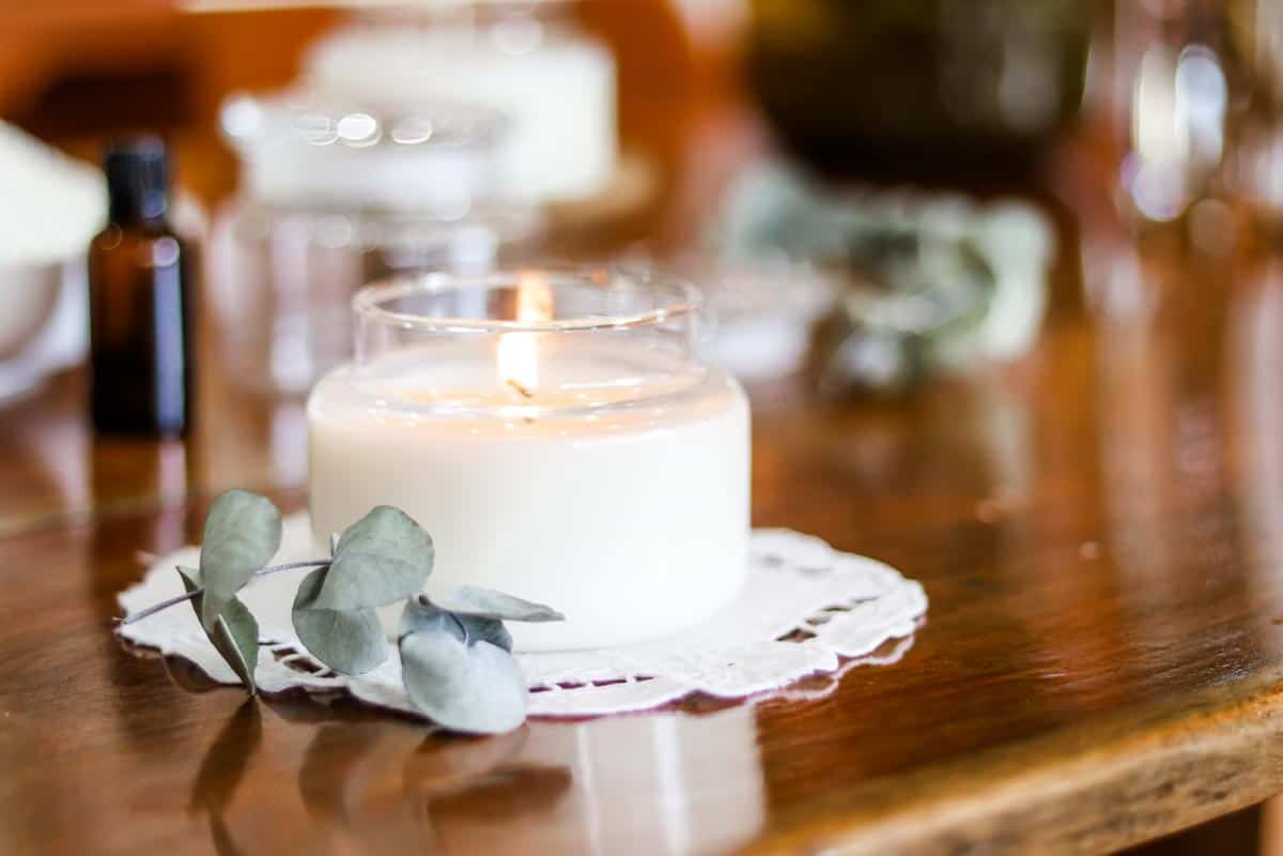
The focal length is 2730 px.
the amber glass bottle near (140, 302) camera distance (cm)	80.4
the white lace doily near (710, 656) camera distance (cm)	59.9
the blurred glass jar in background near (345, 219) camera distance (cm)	93.2
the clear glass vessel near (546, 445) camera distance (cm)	58.8
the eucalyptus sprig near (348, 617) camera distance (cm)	57.3
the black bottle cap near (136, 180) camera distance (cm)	78.7
